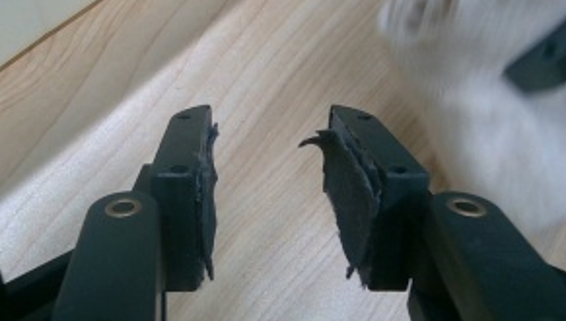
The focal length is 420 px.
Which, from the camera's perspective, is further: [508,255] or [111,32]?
[111,32]

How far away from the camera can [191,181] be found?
0.255 ft

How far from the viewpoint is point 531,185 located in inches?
5.17

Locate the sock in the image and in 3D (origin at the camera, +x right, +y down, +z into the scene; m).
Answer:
(526,98), at (0.071, -0.018, 0.130)

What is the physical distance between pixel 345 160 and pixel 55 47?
13.1cm

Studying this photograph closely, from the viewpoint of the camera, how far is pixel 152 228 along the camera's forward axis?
0.067 meters

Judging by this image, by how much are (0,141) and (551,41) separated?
17.8 cm

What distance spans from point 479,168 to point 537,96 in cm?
2.7

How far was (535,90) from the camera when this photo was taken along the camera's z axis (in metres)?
0.129

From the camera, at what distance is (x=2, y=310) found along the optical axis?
0.058m

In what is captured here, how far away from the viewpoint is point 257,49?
0.185m

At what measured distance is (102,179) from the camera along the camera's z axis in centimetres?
14.7

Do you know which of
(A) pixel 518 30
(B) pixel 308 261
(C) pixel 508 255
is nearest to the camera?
(C) pixel 508 255

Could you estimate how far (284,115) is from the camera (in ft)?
0.576

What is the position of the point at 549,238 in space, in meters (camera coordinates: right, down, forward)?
(0.109, 0.032, 0.186)

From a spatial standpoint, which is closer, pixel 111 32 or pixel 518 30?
pixel 518 30

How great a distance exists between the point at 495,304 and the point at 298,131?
0.123 m

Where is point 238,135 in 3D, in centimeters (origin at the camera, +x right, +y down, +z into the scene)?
(-1.8, -1.0, 16.7)
